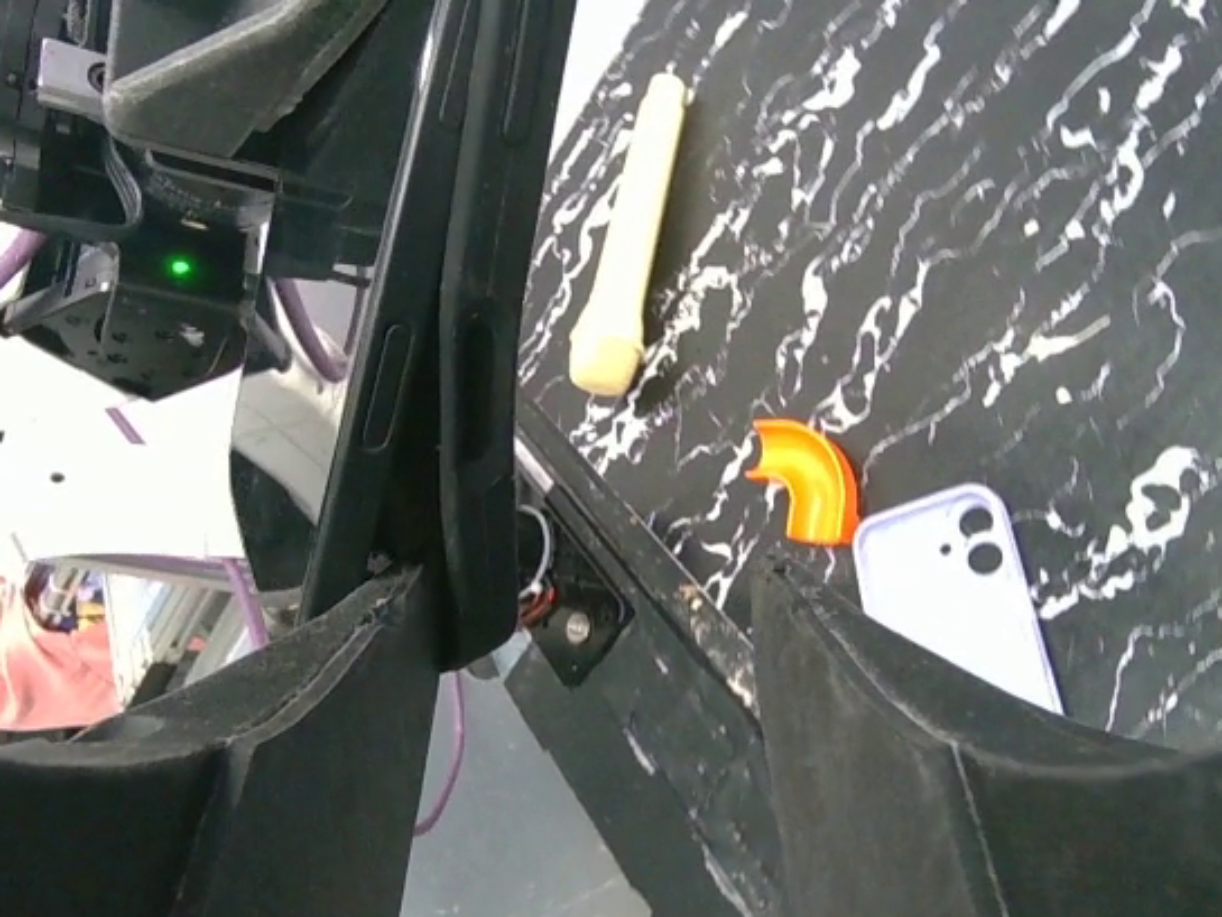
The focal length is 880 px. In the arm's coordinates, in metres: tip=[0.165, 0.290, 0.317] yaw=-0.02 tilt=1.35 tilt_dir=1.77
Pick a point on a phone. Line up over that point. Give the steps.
Phone: pixel (938, 561)
Where the gripper would land: (600, 569)
Error right in the picture ≈ -0.063 m (as if seen from straight overhead; perspective puts the point's pixel right of the landing spot)
Error up in the picture ≈ 0.074 m
Picture right, in the arm's axes = (cos(yaw), sin(yaw)) = (cos(-0.02), sin(-0.02)) = (1.000, -0.020)
Picture up, in the arm's axes = (-sin(yaw), cos(yaw)) = (0.020, 1.000)
Move = error right × picture right + error up × picture up = -0.063 × (1.000, -0.020) + 0.074 × (0.020, 1.000) = (-0.062, 0.075) m
New position = tip + move = (0.165, 0.290) + (-0.062, 0.075) = (0.103, 0.365) m
Distance to move = √((-0.062)² + 0.075²) = 0.097 m
Lined up already (within 0.02 m)? 0.097 ≥ 0.02, so no
